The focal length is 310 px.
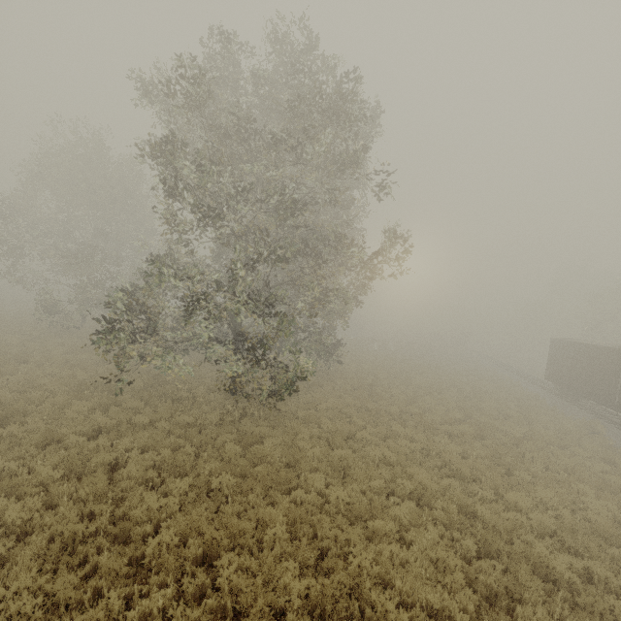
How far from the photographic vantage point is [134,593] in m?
5.46

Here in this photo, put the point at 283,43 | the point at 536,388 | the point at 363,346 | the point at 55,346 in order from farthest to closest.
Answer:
1. the point at 363,346
2. the point at 536,388
3. the point at 55,346
4. the point at 283,43

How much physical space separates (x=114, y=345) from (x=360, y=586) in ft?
33.5

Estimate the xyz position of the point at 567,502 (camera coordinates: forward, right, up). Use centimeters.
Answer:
(995, 822, -614)

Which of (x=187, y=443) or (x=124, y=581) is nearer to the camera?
(x=124, y=581)

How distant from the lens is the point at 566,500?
9.97 m

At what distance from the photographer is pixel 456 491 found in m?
9.77

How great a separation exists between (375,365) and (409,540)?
2252 cm

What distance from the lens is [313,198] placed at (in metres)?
12.3

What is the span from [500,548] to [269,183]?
13.4 m

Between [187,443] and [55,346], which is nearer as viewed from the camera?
[187,443]

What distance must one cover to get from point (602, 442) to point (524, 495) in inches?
433

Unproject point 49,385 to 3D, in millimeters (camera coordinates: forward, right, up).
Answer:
(12797, -10777, -3099)

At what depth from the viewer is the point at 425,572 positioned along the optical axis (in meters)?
6.49

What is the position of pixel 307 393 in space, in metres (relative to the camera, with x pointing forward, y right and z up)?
(17.94, -0.20, -4.79)

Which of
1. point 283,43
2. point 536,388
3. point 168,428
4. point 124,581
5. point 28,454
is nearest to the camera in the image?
point 124,581

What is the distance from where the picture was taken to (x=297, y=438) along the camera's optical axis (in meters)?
11.7

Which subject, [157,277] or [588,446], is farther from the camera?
[588,446]

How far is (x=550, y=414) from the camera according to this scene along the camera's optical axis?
2014 centimetres
